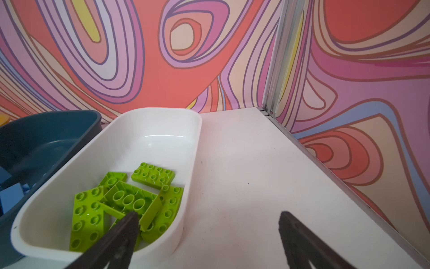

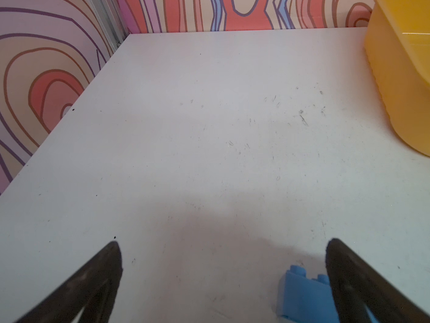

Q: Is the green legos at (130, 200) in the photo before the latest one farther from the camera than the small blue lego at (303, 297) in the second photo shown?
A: yes
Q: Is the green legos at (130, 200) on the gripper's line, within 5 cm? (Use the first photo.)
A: no
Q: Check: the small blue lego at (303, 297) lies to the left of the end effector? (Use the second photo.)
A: no
